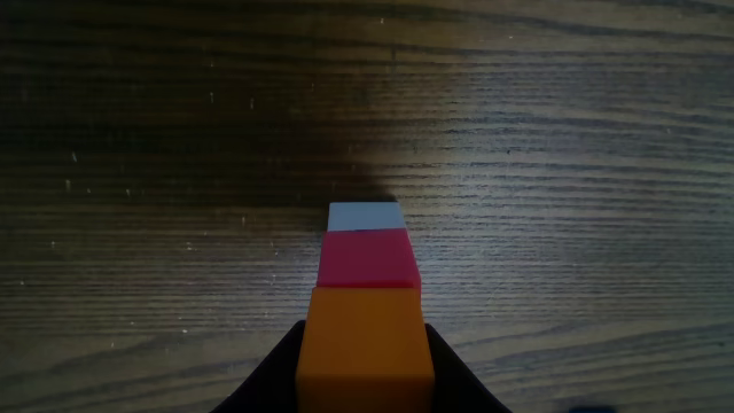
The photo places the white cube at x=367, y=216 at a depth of 12.7 cm.
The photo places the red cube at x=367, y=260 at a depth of 10.0 cm.
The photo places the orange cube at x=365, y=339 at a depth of 7.6 cm.
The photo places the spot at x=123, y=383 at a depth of 16.9 cm.
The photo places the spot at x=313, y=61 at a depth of 11.9 cm.
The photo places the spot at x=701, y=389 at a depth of 18.5 cm.
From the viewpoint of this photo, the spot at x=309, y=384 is 6.9 cm away.
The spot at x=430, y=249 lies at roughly 14.8 cm from the camera.
